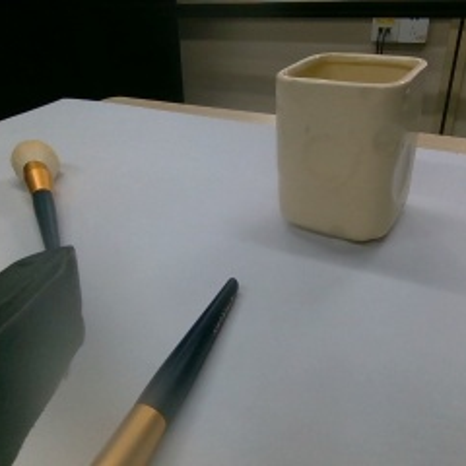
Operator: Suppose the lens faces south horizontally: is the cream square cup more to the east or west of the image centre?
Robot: West
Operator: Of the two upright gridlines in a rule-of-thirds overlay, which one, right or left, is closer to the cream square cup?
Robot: Right
